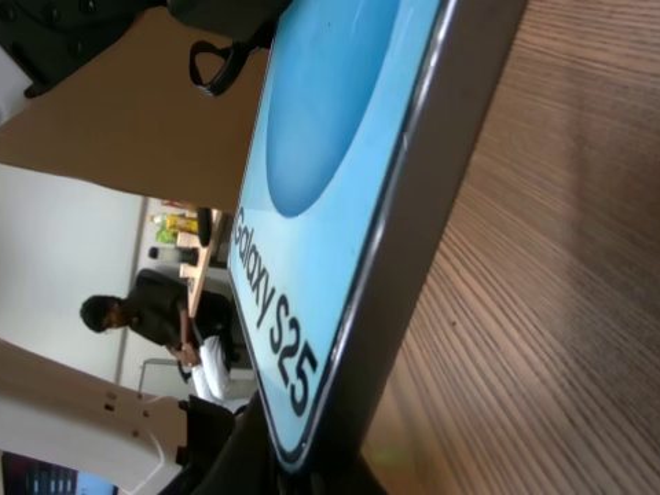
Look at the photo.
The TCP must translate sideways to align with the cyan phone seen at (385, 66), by 1.0 cm right.
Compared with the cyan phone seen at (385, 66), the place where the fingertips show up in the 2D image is lower.
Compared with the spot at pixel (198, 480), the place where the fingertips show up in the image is higher.
